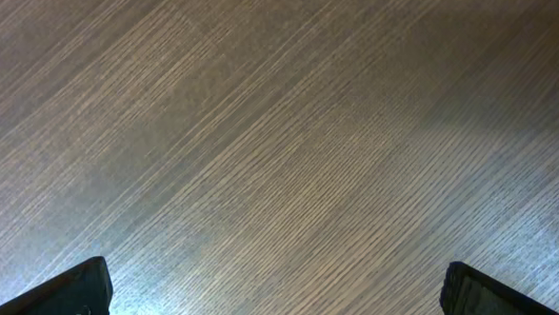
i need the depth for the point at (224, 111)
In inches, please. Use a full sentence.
From where the picture was taken, the point at (224, 111) is about 10.0in away.
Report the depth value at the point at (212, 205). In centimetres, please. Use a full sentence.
The range from the camera to the point at (212, 205) is 25.2cm.
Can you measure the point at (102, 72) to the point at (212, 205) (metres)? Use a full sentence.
Measured point to point, the point at (102, 72) and the point at (212, 205) are 0.134m apart.
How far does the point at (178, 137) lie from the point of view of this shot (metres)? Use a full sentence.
Looking through the camera, the point at (178, 137) is about 0.256m away.
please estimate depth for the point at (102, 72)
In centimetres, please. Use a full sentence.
The estimated depth of the point at (102, 72) from the camera is 26.1cm.
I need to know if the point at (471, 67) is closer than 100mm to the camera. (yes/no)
no
